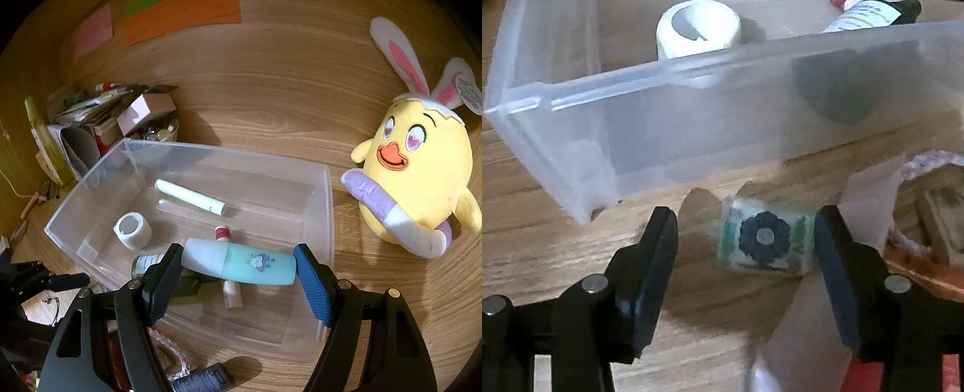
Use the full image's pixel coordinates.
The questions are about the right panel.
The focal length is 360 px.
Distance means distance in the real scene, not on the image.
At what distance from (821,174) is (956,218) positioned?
64mm

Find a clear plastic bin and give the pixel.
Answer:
[690,99]

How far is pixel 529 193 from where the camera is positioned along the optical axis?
0.462 ft

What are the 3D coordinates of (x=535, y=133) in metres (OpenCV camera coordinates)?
(-0.046, -0.013, 0.078)

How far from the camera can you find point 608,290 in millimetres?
77

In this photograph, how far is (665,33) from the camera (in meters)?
0.14

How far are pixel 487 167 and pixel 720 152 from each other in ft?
0.37

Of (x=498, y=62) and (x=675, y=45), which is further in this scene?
(x=675, y=45)

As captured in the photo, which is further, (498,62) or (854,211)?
(854,211)

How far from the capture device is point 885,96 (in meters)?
0.12

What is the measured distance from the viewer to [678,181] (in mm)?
141

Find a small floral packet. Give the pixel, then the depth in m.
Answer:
(766, 238), 0.124 m

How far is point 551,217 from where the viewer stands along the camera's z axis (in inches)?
5.42

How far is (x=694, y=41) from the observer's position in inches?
5.95

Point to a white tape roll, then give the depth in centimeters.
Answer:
(699, 29), 15.1 centimeters

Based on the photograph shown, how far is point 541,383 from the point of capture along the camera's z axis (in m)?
0.11

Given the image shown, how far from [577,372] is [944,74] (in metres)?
0.16

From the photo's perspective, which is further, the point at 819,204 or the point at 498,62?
the point at 819,204

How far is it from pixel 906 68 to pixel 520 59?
12.2 centimetres

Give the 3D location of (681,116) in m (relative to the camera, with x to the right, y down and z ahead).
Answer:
(-0.011, -0.021, 0.095)
